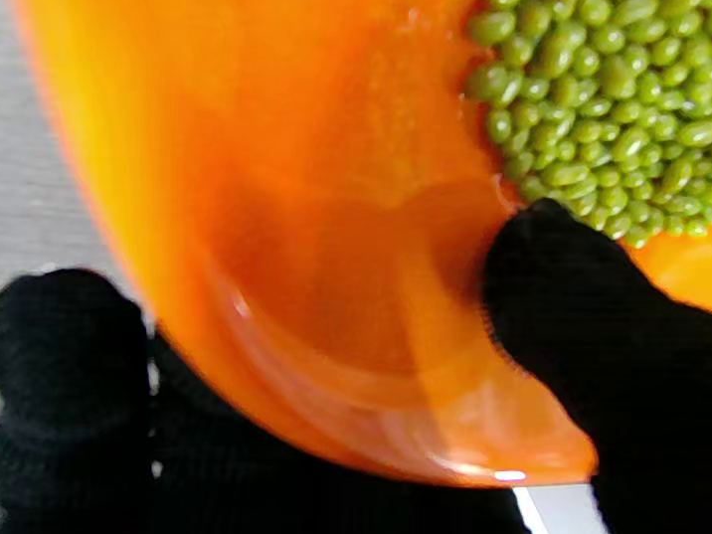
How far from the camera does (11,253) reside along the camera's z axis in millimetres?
120

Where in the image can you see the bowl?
(342, 234)

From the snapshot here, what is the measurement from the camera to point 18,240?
11.6 centimetres

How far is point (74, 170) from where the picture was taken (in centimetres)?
10.4

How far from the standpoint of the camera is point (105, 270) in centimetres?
13.1

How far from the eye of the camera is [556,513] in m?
0.405

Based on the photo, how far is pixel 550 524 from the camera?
1.302ft

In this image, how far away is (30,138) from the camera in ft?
0.315

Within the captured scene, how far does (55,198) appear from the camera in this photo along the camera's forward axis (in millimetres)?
109
